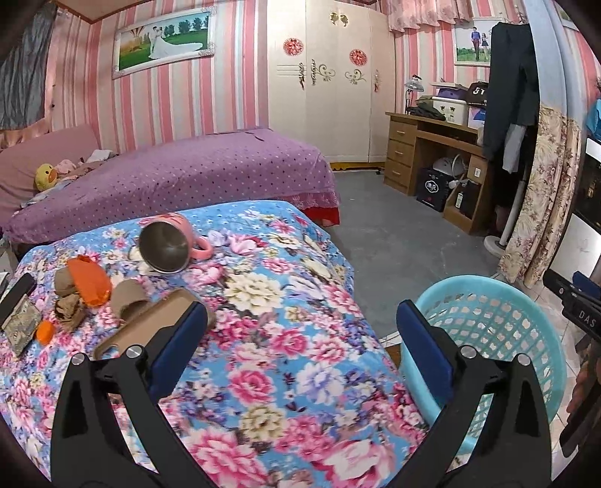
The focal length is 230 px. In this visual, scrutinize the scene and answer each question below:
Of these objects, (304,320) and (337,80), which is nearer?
(304,320)

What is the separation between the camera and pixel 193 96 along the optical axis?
7.140 feet

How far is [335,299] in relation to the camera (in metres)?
0.246

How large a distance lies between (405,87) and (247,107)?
1953 millimetres

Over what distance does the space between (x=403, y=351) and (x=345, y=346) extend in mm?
56

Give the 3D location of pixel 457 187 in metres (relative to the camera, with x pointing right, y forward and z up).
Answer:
(1.221, 1.471, 0.400)

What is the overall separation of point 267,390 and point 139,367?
0.434 ft

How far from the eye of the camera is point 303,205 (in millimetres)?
1069

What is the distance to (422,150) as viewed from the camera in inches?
68.09

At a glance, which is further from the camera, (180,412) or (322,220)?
(322,220)

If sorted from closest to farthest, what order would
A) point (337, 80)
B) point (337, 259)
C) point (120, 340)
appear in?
1. point (120, 340)
2. point (337, 259)
3. point (337, 80)

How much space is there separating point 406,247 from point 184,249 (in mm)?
1212

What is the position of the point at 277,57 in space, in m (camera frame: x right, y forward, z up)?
(-0.225, 1.774, 1.788)

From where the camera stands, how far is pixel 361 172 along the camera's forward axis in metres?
2.544

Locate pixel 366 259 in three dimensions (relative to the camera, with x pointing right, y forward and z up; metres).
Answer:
(0.337, 1.144, -0.104)

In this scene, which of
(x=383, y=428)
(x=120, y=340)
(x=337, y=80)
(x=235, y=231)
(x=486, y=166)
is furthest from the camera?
(x=337, y=80)

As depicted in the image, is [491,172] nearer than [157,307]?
No

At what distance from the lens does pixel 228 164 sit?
91.8 cm

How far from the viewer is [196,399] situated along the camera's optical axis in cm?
14.4

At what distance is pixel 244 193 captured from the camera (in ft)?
3.186

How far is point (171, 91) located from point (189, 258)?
112.56 inches

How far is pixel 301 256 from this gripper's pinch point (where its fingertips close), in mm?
184

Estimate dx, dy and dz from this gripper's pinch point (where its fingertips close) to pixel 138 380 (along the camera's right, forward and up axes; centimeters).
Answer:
(-4.9, -8.3, -0.8)

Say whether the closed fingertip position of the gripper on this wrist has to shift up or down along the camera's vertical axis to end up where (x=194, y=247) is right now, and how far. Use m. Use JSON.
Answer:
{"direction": "up", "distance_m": 0.023}

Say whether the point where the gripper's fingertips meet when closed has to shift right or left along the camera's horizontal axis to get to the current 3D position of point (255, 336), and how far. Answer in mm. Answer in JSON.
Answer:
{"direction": "left", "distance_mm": 43}

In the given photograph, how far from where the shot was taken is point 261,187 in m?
0.982

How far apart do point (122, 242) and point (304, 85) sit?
2321mm
